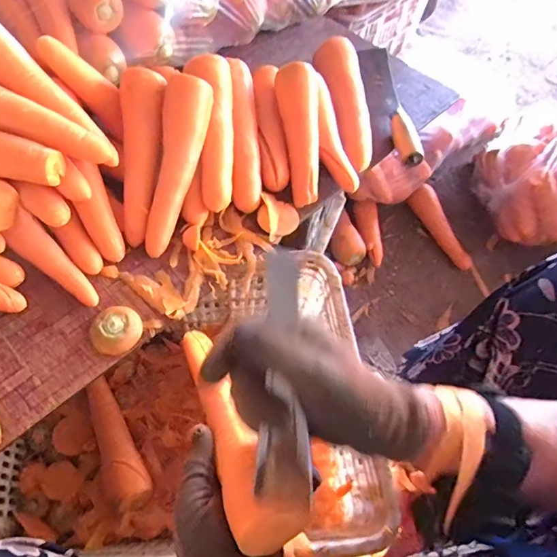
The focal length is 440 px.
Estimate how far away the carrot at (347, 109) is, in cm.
62.3
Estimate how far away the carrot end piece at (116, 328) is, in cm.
47.4
